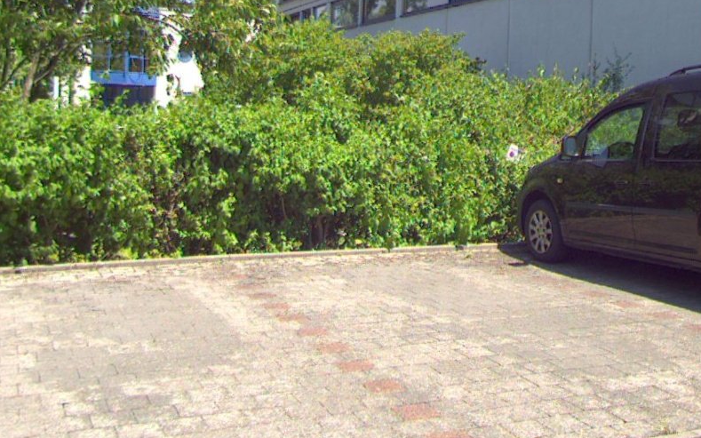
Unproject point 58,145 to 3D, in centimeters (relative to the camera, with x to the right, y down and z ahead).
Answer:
(-260, -64, 791)

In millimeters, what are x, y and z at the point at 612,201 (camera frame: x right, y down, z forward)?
(2288, -148, 7575)

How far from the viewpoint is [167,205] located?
872 centimetres

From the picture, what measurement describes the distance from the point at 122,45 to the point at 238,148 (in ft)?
12.6

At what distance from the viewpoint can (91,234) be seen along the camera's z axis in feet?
27.6

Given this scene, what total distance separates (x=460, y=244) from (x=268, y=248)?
201 centimetres

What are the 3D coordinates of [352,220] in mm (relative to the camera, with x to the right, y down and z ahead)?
(34, 6, 9531)

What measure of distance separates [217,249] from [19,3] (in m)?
4.05

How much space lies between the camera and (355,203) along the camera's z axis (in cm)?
909

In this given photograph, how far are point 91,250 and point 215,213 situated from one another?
1.19 metres

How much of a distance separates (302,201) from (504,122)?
3.92m

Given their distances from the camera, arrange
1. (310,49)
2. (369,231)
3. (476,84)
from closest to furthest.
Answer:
(369,231), (476,84), (310,49)

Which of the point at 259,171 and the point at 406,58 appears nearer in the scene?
the point at 259,171

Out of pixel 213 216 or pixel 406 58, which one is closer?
pixel 213 216

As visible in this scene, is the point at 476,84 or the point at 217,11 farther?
the point at 476,84

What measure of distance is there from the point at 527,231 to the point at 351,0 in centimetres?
2100

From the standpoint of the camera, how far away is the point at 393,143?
30.6 ft

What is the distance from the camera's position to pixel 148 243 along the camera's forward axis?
29.3ft

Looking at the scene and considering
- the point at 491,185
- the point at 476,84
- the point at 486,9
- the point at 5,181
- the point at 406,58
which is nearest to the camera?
the point at 5,181

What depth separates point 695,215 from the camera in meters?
6.95

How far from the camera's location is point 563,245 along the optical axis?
9.37 m

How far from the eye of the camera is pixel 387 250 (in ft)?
29.4

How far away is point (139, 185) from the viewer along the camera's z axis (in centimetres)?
856
